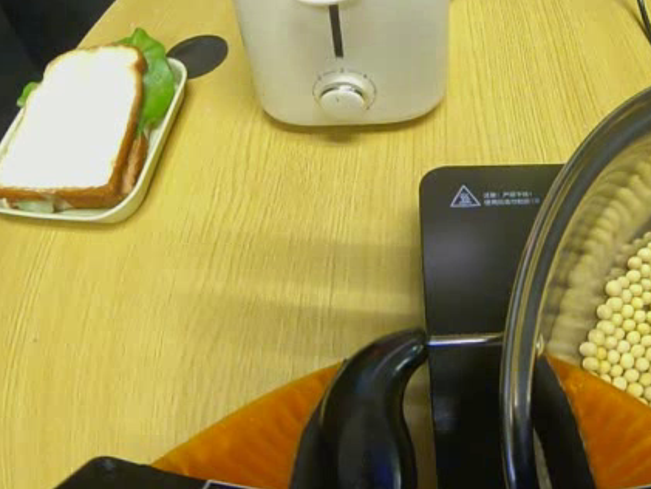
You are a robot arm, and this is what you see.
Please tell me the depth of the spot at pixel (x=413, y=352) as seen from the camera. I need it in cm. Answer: 13.2 cm
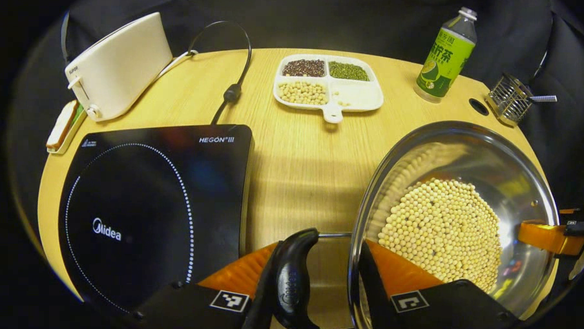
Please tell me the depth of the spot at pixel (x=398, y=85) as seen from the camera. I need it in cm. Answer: 28.4 cm
